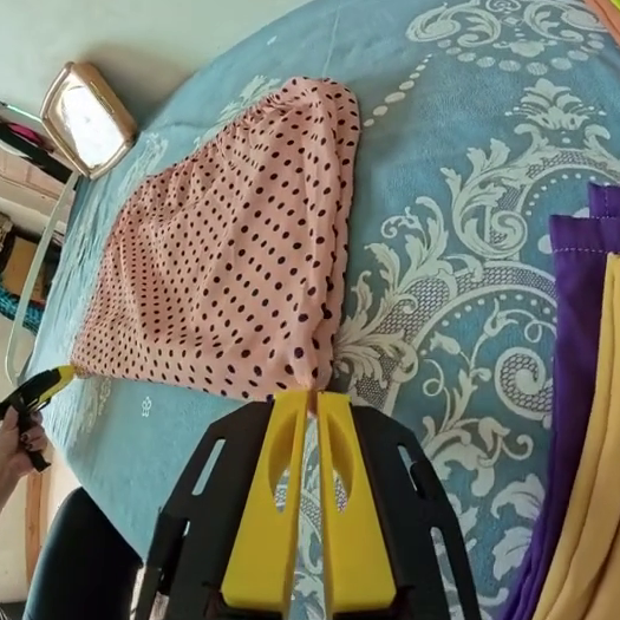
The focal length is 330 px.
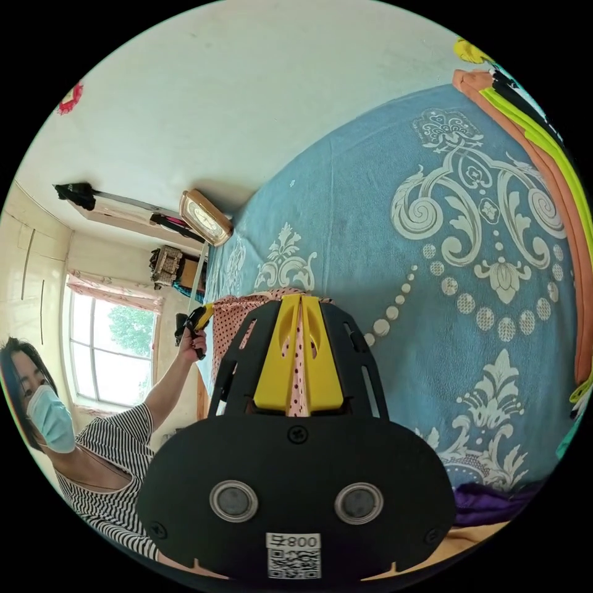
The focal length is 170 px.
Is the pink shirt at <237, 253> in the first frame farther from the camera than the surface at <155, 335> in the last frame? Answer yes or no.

No.

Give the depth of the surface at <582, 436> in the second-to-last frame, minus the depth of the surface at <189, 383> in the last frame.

-277.9 centimetres.

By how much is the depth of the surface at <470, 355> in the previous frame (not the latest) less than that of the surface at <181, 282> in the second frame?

197.1 centimetres.

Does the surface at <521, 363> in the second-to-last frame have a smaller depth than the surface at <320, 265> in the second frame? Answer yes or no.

Yes.

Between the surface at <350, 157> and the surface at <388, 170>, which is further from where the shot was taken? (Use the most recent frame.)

The surface at <350, 157>.

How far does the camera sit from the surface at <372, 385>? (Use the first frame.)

18.8 centimetres.

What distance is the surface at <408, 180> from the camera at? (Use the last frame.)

16.7 centimetres.

